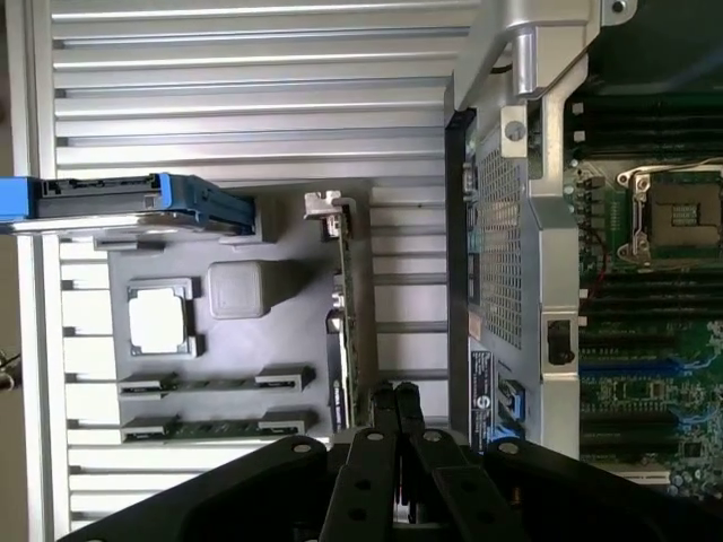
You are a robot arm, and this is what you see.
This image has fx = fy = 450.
the grey plastic tray at (289, 338) depth value:
35.4 cm
the spot at pixel (202, 306) distance to camera:
35.6 cm
the spot at pixel (355, 226) depth value:
34.0 cm
range to the spot at pixel (590, 443):
34.2 cm
camera range to the spot at pixel (69, 43):
37.4 cm
the spot at pixel (602, 405) depth from viewpoint:
34.5 cm
camera depth of the spot at pixel (680, 492):
34.5 cm
